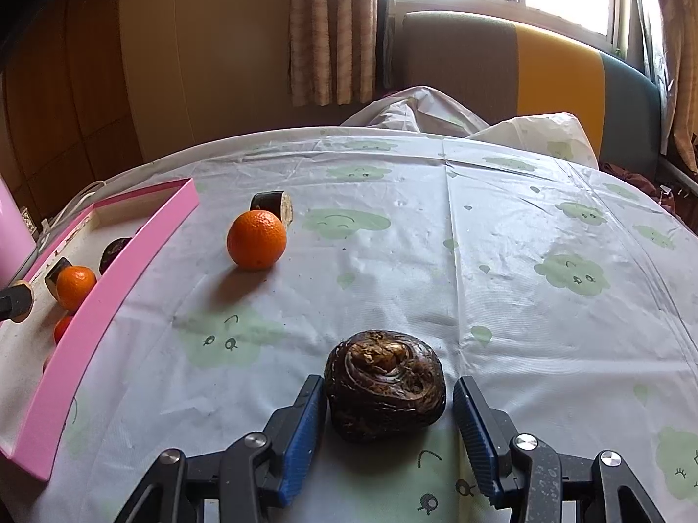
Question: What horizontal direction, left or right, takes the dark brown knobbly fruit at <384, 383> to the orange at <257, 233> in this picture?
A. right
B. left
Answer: B

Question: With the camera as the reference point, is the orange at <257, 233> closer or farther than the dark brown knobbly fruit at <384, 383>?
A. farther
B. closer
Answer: A

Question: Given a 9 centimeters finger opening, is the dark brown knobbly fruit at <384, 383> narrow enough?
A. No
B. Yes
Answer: B

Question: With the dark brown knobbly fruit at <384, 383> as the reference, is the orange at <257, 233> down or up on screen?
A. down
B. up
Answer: B

